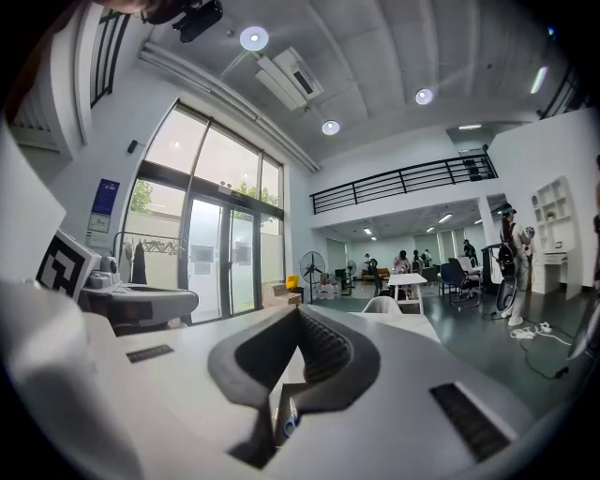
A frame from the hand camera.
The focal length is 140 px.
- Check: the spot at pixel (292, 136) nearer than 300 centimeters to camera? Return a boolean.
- False
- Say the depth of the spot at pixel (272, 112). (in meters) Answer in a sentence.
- The estimated depth of the spot at pixel (272, 112) from the camera is 3.452 meters.
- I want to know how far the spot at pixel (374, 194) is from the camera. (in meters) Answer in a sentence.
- Seen from the camera, the spot at pixel (374, 194) lies at a depth of 3.734 meters.
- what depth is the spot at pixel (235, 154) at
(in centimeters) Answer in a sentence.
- Looking through the camera, the spot at pixel (235, 154) is about 297.1 centimeters away.
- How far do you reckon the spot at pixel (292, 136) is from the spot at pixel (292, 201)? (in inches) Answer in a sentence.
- The spot at pixel (292, 136) and the spot at pixel (292, 201) are 103.4 inches apart.
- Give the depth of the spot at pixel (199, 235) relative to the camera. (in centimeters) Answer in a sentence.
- From the viewpoint of this photo, the spot at pixel (199, 235) is 211.5 centimeters away.
